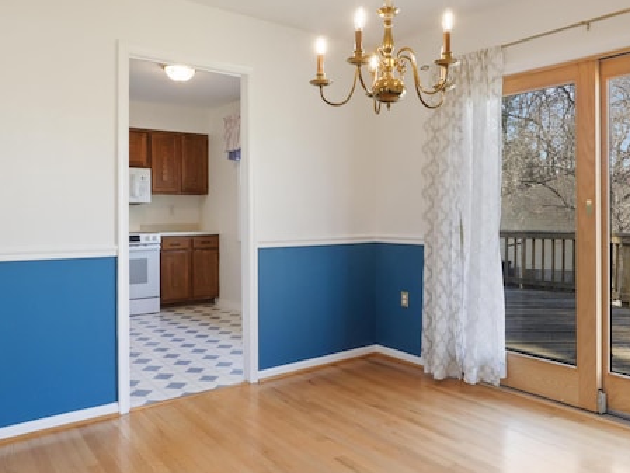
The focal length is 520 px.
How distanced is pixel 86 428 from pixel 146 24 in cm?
242

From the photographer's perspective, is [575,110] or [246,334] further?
[246,334]

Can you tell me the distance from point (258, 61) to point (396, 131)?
1.23 metres

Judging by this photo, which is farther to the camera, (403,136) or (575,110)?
(403,136)

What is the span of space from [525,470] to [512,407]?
828 mm

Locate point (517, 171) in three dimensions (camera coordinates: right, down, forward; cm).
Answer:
(135, -43, 339)

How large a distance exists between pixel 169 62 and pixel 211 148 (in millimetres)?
3722

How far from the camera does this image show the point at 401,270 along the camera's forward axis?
416 centimetres

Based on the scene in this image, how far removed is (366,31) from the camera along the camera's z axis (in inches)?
150

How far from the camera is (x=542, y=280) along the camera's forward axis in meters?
3.31

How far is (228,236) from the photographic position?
21.9 ft

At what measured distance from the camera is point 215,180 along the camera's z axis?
272 inches

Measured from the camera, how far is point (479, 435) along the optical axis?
9.02ft

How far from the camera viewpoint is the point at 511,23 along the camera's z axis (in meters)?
3.31

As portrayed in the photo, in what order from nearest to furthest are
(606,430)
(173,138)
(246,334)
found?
(606,430) → (246,334) → (173,138)

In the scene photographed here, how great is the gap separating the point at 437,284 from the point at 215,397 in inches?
66.8

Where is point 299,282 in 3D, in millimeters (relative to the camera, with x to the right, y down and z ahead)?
(-116, 354, 3971)

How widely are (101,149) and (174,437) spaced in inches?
66.8

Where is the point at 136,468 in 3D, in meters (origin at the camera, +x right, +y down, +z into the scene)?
(-0.83, 1.08, 2.46)

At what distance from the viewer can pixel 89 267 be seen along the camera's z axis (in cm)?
305

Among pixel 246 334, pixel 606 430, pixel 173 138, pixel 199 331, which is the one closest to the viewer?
pixel 606 430

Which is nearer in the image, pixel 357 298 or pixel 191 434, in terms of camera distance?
pixel 191 434

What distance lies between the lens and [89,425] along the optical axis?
9.79 ft
